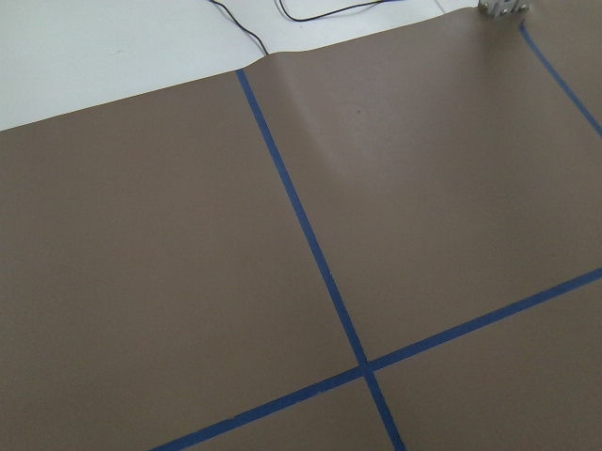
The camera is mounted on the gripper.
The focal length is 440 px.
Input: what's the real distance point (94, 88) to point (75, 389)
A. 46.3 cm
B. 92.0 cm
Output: A
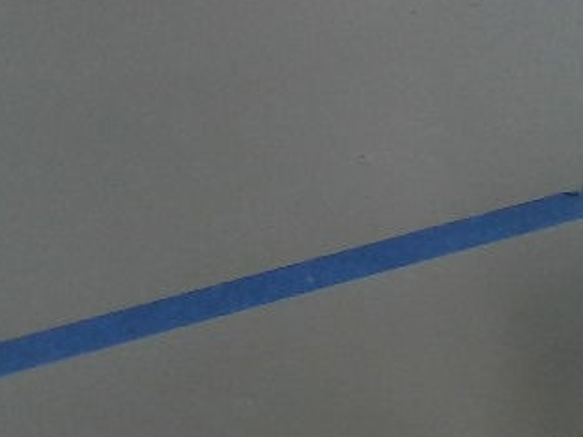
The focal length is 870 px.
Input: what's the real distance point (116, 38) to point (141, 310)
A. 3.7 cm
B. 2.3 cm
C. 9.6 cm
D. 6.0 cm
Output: C
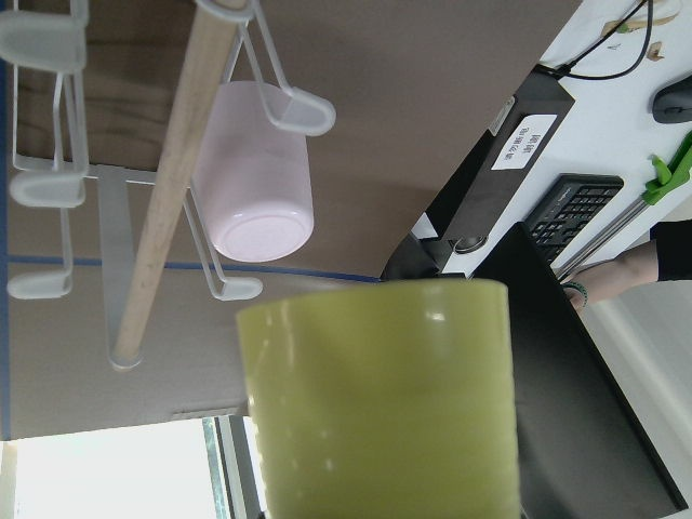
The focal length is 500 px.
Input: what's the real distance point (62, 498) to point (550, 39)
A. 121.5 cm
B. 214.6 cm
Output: B
